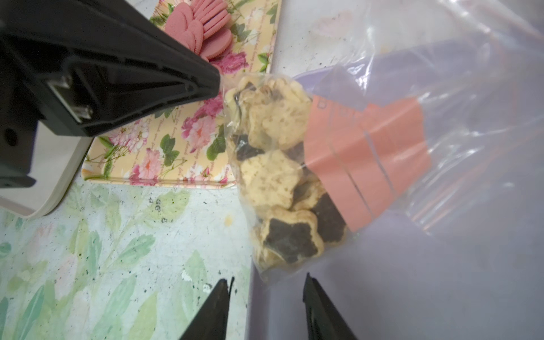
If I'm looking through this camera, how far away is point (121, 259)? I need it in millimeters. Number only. 172
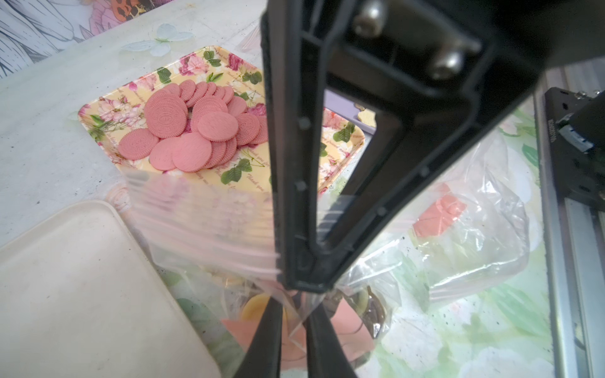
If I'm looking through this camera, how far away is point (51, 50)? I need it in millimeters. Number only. 368
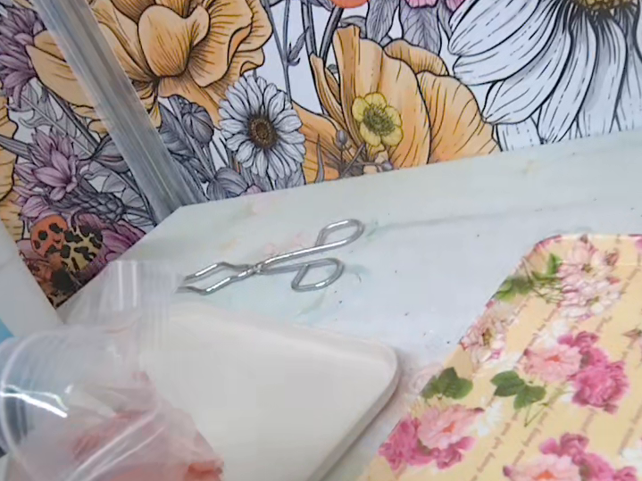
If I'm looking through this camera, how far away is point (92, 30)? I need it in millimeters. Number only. 867
